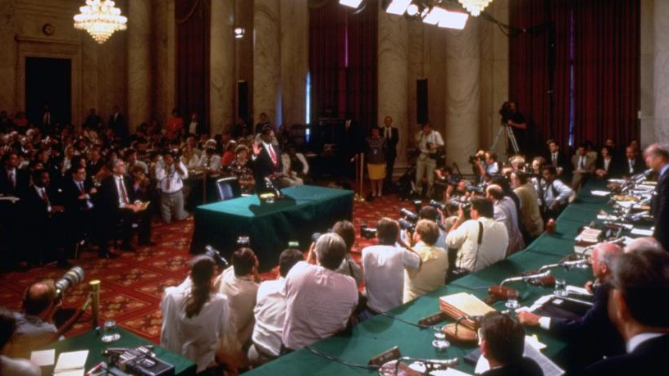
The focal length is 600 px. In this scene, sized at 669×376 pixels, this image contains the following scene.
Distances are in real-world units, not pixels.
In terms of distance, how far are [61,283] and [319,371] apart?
1692mm

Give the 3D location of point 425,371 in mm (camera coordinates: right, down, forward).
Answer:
(427, 857, 2783)

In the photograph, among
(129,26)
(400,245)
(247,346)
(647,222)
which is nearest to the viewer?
(247,346)

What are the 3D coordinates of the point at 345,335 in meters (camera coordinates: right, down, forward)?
(0.06, 0.81, 3.29)

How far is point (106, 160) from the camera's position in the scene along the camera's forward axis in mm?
8856

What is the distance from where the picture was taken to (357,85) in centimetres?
1450

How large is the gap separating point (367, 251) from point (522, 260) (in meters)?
1.43

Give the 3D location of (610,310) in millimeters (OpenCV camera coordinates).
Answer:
(999, 445, 2148)

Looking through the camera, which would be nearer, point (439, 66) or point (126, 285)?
point (126, 285)

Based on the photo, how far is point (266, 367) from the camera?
290 cm

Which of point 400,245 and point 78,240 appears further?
point 78,240

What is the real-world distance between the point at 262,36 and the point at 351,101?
9.03 ft

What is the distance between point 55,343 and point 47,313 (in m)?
0.18

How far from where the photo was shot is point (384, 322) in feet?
11.4

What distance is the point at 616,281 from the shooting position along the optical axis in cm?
188

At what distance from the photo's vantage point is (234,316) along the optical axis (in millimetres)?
4106

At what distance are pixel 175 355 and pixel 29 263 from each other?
472 centimetres

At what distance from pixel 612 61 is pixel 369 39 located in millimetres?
5468

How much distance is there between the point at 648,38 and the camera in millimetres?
10653

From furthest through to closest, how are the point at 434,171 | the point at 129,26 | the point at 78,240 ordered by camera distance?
the point at 129,26 → the point at 434,171 → the point at 78,240

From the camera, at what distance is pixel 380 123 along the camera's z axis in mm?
12359

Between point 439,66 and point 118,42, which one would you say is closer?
point 439,66

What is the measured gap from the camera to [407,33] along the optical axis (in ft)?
40.5
